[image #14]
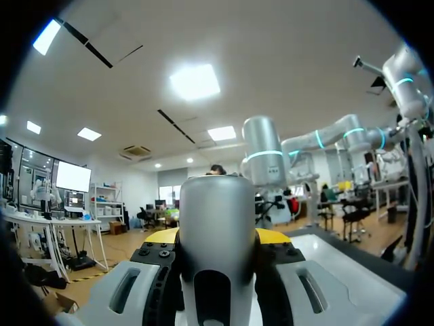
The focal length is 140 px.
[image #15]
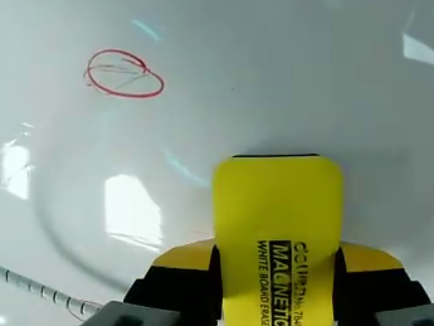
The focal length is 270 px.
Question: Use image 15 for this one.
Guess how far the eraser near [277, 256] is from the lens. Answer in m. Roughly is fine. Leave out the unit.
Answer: 0.1

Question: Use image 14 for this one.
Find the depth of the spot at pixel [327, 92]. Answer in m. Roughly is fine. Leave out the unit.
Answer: 1.9

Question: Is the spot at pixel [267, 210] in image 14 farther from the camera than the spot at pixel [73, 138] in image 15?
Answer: yes

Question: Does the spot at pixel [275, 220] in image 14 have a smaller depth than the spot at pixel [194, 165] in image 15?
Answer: no

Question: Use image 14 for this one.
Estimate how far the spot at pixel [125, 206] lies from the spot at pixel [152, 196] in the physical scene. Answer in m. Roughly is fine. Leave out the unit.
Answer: 1.4

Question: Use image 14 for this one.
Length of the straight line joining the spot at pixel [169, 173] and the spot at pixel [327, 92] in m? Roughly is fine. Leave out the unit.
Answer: 5.8

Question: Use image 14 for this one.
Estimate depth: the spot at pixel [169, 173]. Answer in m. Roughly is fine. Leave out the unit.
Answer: 5.6

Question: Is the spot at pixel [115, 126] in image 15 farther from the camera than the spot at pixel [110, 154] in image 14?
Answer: no

